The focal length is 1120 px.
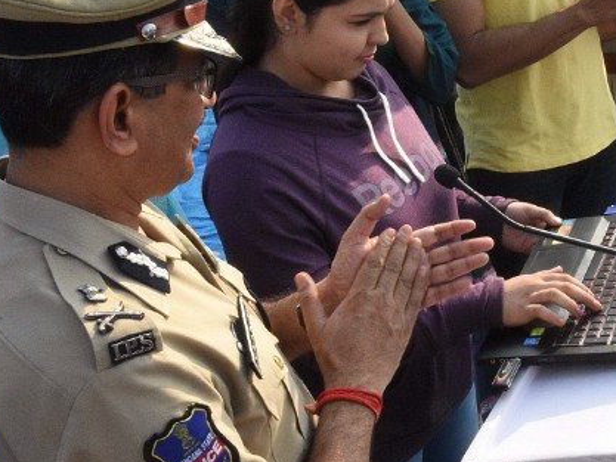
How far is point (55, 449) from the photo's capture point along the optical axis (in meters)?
1.23

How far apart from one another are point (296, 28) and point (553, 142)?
0.92 meters

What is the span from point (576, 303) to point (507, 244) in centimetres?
57

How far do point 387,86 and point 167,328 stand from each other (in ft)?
2.82

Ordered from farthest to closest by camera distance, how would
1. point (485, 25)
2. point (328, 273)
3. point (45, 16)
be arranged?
1. point (485, 25)
2. point (328, 273)
3. point (45, 16)

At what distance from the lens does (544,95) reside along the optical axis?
249cm

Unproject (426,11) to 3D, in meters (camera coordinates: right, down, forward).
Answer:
(0.25, -0.47, 2.37)

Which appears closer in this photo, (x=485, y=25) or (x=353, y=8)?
(x=353, y=8)

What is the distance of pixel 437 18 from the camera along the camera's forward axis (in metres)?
2.40

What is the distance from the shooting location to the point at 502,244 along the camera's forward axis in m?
2.06

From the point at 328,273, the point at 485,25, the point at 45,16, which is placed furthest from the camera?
the point at 485,25

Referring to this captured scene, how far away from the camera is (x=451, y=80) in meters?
2.40

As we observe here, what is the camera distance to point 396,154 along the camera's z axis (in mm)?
1837

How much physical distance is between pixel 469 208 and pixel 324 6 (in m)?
0.47

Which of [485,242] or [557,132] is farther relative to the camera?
[557,132]

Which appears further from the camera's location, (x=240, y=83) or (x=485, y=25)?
(x=485, y=25)

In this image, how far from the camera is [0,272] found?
4.21 ft

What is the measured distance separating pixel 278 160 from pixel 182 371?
0.56m

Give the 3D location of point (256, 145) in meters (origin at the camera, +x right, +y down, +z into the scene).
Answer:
(-0.08, -0.13, 1.72)

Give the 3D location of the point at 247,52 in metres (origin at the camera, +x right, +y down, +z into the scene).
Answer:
(-0.10, -0.30, 1.86)

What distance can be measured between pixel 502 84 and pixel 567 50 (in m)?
0.17

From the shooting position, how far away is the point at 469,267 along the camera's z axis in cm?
144

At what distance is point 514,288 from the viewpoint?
1.45 metres
